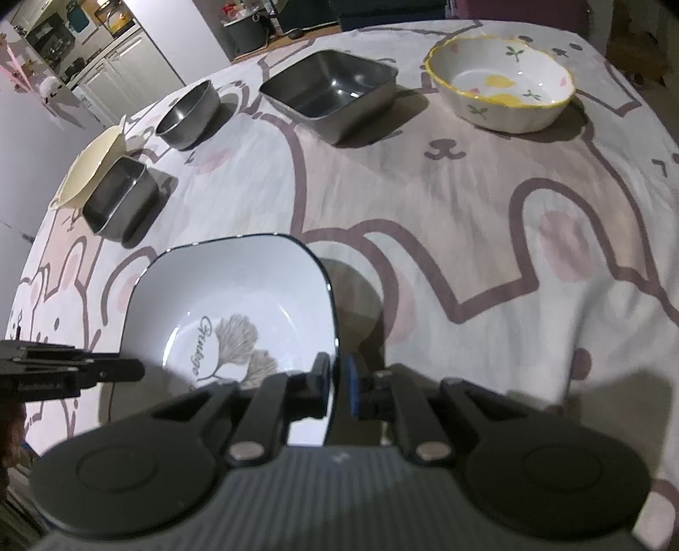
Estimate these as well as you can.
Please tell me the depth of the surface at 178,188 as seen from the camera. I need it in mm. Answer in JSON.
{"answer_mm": 304}
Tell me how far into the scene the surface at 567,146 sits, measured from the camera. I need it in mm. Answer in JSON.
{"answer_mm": 190}
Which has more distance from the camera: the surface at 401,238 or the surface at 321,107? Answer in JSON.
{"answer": "surface at 321,107"}
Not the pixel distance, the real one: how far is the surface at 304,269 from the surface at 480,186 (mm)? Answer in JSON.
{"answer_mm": 136}
